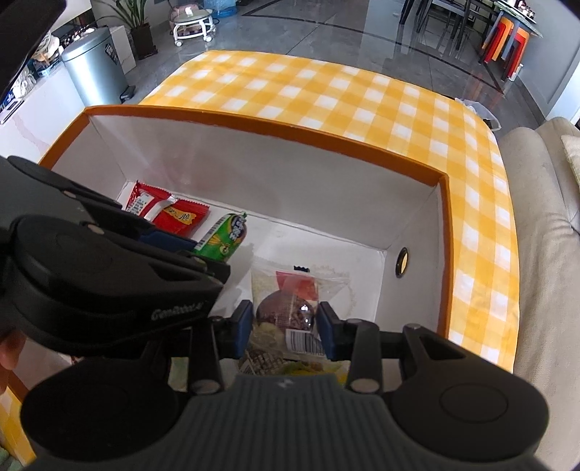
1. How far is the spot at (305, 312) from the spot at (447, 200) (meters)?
0.100
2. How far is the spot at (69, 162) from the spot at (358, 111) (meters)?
0.347
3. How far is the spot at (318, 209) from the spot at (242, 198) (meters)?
0.067
